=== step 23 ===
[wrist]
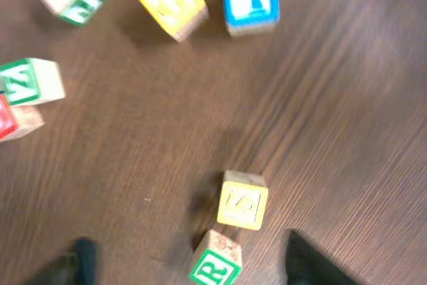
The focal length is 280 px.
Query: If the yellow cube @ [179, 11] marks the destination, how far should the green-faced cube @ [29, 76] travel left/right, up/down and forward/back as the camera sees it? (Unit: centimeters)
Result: 11.0 cm to the right; 3.3 cm up; 2.8 cm back.
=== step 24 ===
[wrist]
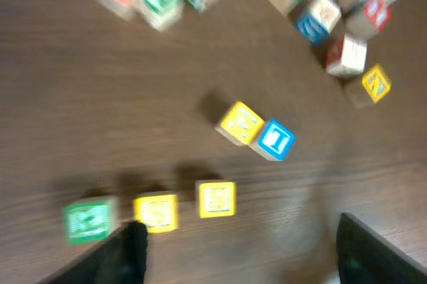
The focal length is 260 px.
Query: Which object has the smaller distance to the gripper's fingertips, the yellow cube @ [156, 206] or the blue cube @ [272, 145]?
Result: The yellow cube.
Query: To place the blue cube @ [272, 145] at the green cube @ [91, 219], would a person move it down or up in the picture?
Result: Down.
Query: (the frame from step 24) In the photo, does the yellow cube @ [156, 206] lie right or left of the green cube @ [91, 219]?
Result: Right.
